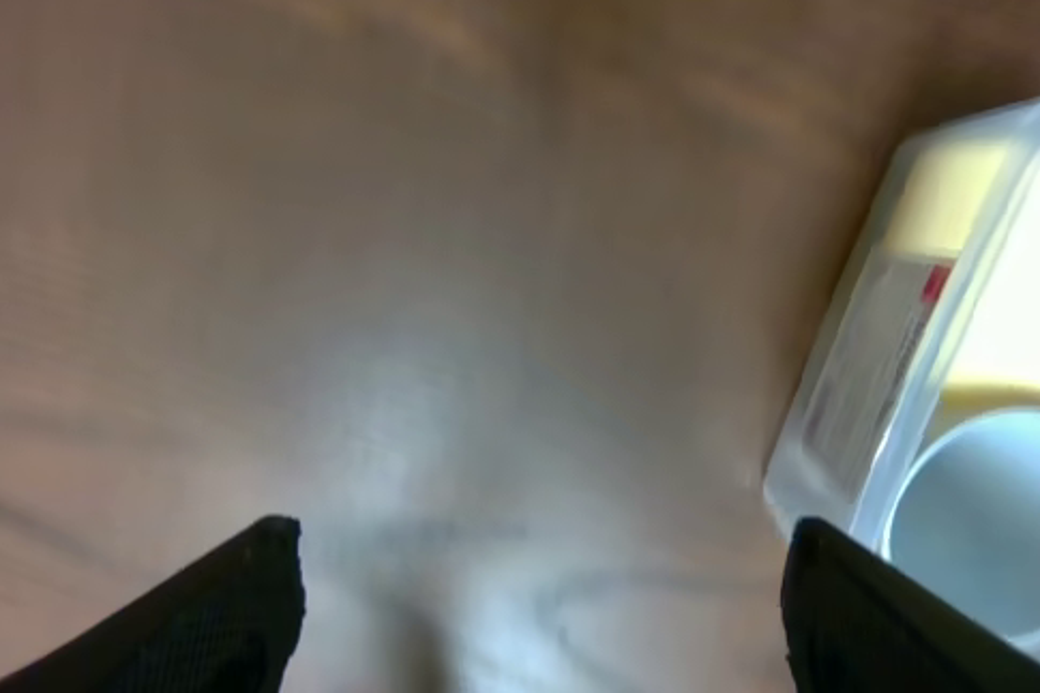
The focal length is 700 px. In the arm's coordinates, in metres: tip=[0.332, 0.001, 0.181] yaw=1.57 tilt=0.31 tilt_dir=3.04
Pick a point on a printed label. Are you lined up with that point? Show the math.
Printed label: at (897, 295)
Going straight down, the gripper lands at: (515, 320)
Gap right in the picture: about 0.125 m
Gap up in the picture: about 0.018 m
Picture right, in the arm's axes = (cos(yaw), sin(yaw)) = (cos(1.57), sin(1.57)) = (0.001, 1.000)
Picture up, in the arm's axes = (-sin(yaw), cos(yaw)) = (-1.000, 0.001)
Move = gap right * picture right + gap up * picture up = 0.125 * (0.001, 1.000) + 0.018 * (-1.000, 0.001) = (-0.018, 0.125) m
New position = tip + move = (0.332, 0.001) + (-0.018, 0.125) = (0.314, 0.126) m
Distance to move = sqrt((-0.018)^2 + 0.125^2) = 0.126 m
Lined up (within 0.02 m)? 0.126 >= 0.02, so no
